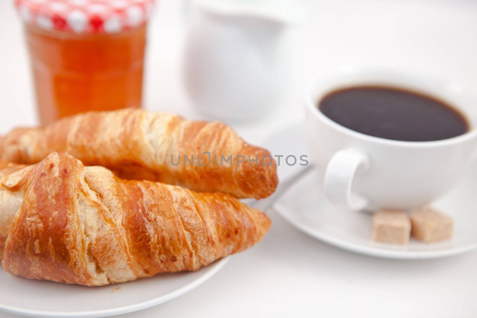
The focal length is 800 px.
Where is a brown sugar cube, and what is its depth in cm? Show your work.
Position in the image: (431, 225)
Endpoints: (410, 222), (453, 229)
Size in the image = √((453 - 410)² + (229 - 222)²) = 44 px
Real size ≈ 2.2 cm
Distance from the camera = focal length · real size / size in the image = 800 · 2.2 / 44 = 40.0 cm
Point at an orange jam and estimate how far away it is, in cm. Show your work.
Position in the image: (86, 71)
Endpoints: (33, 74), (142, 66)
Size in the image = √((142 - 33)² + (74 - 66)²) = 109 px
Real size ≈ 6.3 cm
Distance from the camera = focal length · real size / size in the image = 800 · 6.3 / 109 = 46.2 cm
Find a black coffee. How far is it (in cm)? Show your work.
Position in the image: (393, 113)
Endpoints: (320, 103), (467, 124)
Size in the image = √((467 - 320)² + (124 - 103)²) = 148 px
Real size ≈ 7.9 cm
Distance from the camera = focal length · real size / size in the image = 800 · 7.9 / 148 = 42.7 cm
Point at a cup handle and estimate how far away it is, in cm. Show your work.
Position in the image: (345, 178)
Endpoints: (343, 205), (347, 148)
Size in the image = √((347 - 343)² + (205 - 148)²) = 57 px
Real size ≈ 2.7 cm
Distance from the camera = focal length · real size / size in the image = 800 · 2.7 / 57 = 37.9 cm
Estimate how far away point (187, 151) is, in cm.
39.2
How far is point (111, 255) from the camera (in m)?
0.354
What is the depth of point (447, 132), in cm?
41.1
